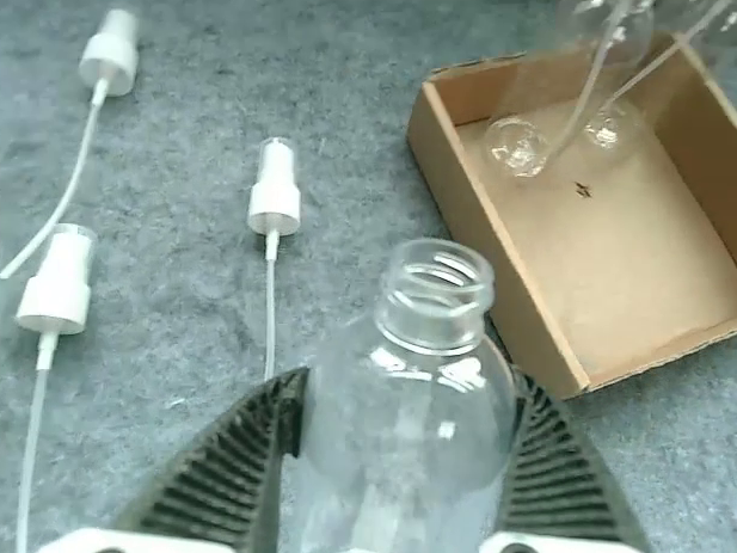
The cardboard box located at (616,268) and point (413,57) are 0.159 metres apart.
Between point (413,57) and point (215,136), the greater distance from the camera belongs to point (413,57).
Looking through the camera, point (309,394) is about 0.115 metres away.
